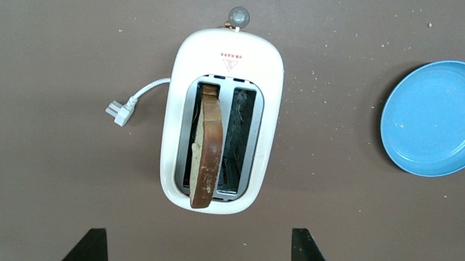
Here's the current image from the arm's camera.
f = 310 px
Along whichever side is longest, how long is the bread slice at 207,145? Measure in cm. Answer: Approximately 14 centimeters.
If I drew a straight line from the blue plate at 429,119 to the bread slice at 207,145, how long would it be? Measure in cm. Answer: I get 44 centimeters.
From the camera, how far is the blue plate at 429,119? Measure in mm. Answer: About 530 millimeters.
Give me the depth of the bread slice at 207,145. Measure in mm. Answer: Estimated at 288 millimeters.
